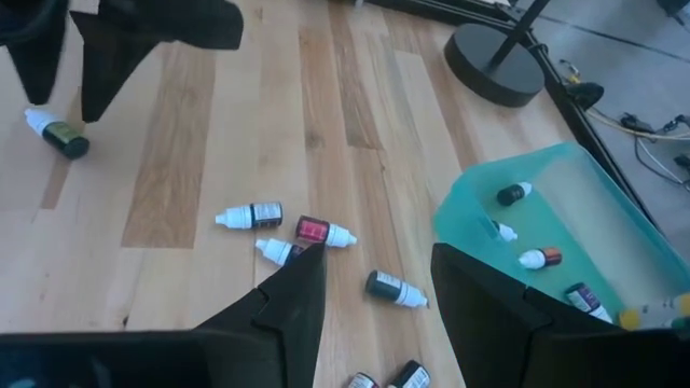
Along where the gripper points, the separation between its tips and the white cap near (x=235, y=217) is 14 centimetres.
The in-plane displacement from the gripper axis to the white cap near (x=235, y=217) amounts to 9 centimetres to the left and 5 centimetres down.
